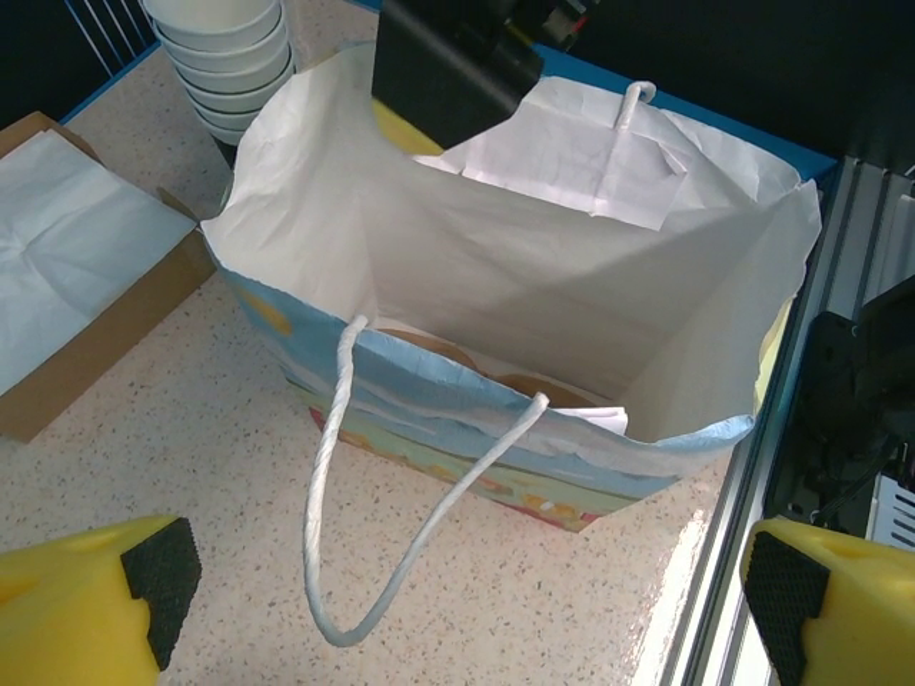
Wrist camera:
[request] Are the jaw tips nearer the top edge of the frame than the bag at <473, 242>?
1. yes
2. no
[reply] 2. no
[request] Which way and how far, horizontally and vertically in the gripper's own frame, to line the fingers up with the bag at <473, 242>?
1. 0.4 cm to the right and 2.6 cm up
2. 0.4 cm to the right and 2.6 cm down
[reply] 2. 0.4 cm to the right and 2.6 cm down
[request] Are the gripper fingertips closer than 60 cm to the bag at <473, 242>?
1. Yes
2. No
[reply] 1. Yes
